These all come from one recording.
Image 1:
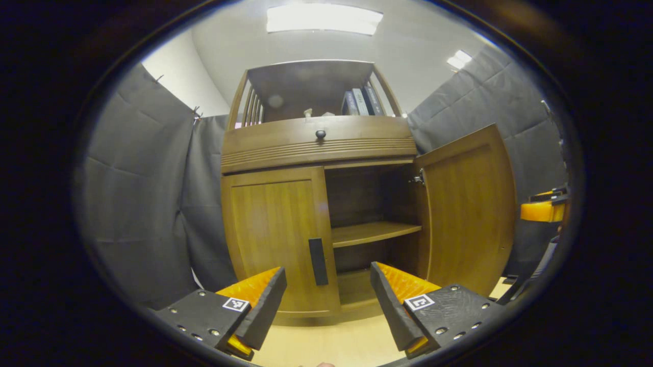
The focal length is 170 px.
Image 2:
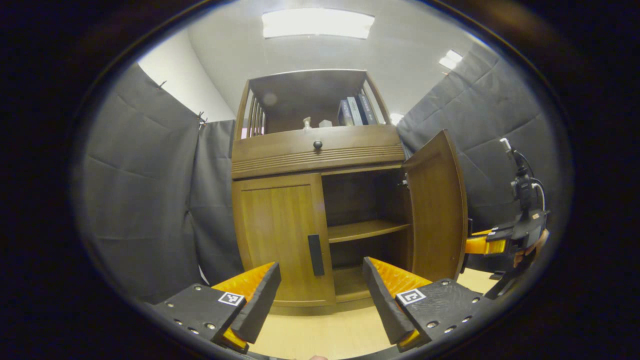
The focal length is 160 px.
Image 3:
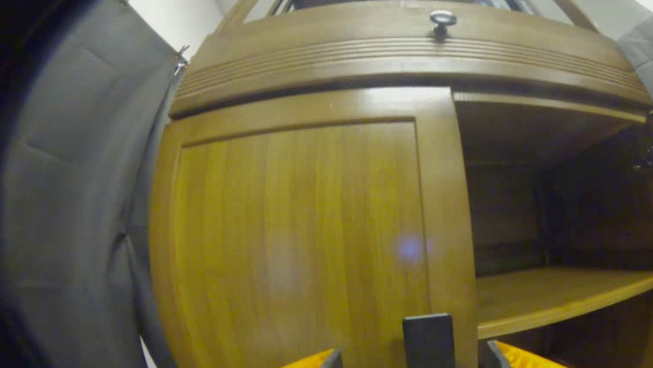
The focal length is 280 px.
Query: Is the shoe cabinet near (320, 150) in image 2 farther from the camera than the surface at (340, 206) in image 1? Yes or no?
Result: No
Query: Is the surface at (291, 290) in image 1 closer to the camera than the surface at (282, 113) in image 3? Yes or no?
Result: No
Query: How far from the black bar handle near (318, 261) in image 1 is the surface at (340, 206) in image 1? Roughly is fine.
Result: 7 inches
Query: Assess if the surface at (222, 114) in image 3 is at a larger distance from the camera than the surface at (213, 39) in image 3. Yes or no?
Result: No
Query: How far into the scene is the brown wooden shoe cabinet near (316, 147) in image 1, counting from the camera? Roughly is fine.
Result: 7 inches
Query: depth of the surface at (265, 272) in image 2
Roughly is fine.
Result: 4 inches
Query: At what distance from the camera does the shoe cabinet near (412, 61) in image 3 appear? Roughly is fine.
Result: 4 inches
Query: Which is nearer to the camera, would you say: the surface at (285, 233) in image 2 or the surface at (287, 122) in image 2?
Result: The surface at (285, 233) in image 2
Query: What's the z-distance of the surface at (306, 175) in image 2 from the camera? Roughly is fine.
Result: 8 inches
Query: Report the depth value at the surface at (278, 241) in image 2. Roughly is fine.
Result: 8 inches
